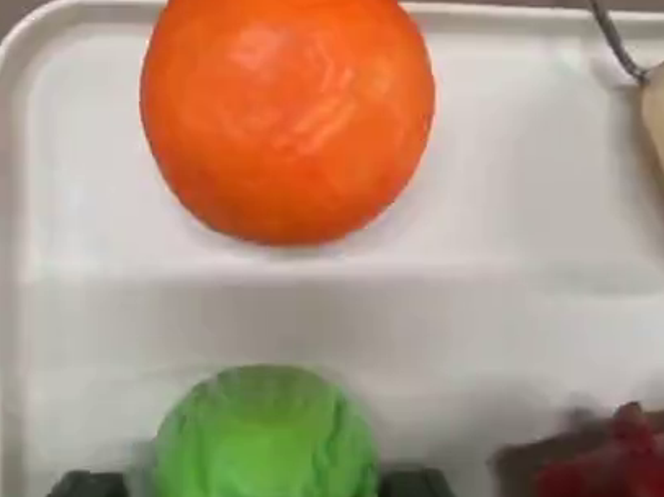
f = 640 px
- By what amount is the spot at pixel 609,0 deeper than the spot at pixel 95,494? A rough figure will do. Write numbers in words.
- ten centimetres
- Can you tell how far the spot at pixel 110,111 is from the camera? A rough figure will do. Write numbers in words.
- twenty centimetres
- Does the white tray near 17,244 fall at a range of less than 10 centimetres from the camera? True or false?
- false
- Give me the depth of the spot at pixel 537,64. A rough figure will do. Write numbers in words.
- twenty-two centimetres
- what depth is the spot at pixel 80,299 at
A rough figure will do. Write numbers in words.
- twenty centimetres
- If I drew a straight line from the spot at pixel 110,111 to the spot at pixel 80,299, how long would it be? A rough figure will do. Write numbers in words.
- six centimetres
